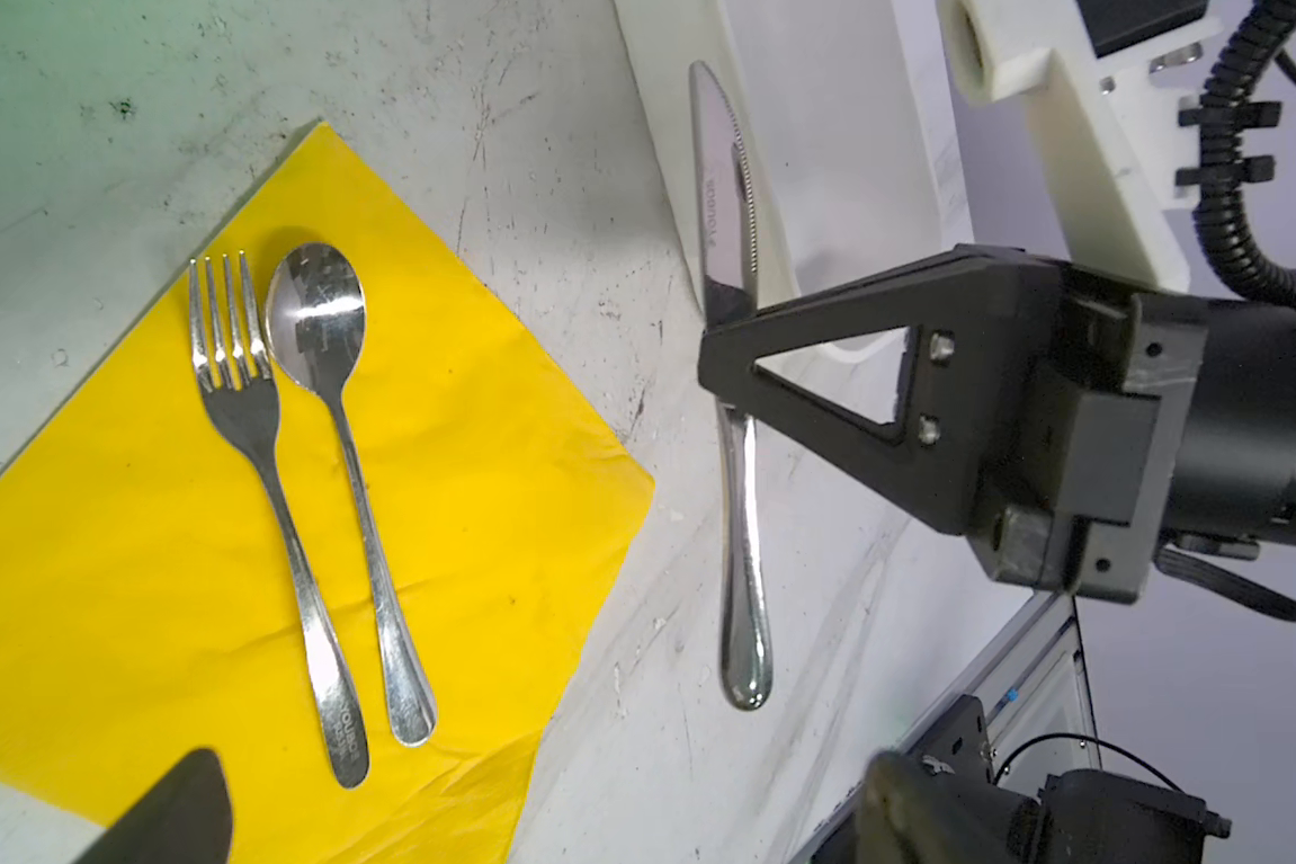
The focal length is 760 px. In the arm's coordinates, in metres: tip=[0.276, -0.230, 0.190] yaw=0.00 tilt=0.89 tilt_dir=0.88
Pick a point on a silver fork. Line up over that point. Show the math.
Silver fork: pixel (238, 385)
Spot straight below the gripper: (188, 635)
Offset right in the image ≈ 0.009 m
Offset up in the image ≈ 0.070 m
Image right, in the arm's axes = (cos(yaw), sin(yaw)) = (cos(0.00), sin(0.00)) = (1.000, 0.000)
Image up, in the arm's axes = (-sin(yaw), cos(yaw)) = (0.000, 1.000)
Move = offset right × image right + offset up × image up = 0.009 × (1.000, 0.000) + 0.070 × (0.000, 1.000) = (0.009, 0.070) m
Target = tip + move = (0.276, -0.230) + (0.009, 0.070) = (0.285, -0.160) m
Distance to move = √(0.009² + 0.070²) = 0.071 m
Lined up already (within 0.02 m)? 0.071 ≥ 0.02, so no
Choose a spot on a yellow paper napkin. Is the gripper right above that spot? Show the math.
Yellow paper napkin: pixel (88, 639)
Spot straight below the gripper: (188, 635)
Offset right in the image ≈ -0.026 m
Offset up in the image ≈ 0.002 m
Image right, in the arm's axes = (cos(yaw), sin(yaw)) = (cos(0.00), sin(0.00)) = (1.000, 0.000)
Image up, in the arm's axes = (-sin(yaw), cos(yaw)) = (0.000, 1.000)
Move = offset right × image right + offset up × image up = -0.026 × (1.000, 0.000) + 0.002 × (0.000, 1.000) = (-0.026, 0.002) m
Target = tip + move = (0.276, -0.230) + (-0.026, 0.002) = (0.250, -0.228) m
Distance to move = √((-0.026)² + 0.002²) = 0.026 m
Lined up (within 0.02 m)? 0.026 ≥ 0.02, so no
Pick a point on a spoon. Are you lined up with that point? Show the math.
Spoon: pixel (313, 305)
Spot straight below the gripper: (188, 635)
Offset right in the image ≈ 0.024 m
Offset up in the image ≈ 0.093 m
Image right, in the arm's axes = (cos(yaw), sin(yaw)) = (cos(0.00), sin(0.00)) = (1.000, 0.000)
Image up, in the arm's axes = (-sin(yaw), cos(yaw)) = (0.000, 1.000)
Move = offset right × image right + offset up × image up = 0.024 × (1.000, 0.000) + 0.093 × (0.000, 1.000) = (0.024, 0.093) m
Target = tip + move = (0.276, -0.230) + (0.024, 0.093) = (0.300, -0.137) m
Distance to move = √(0.024² + 0.093²) = 0.096 m
Lined up (within 0.02 m)? 0.096 ≥ 0.02, so no
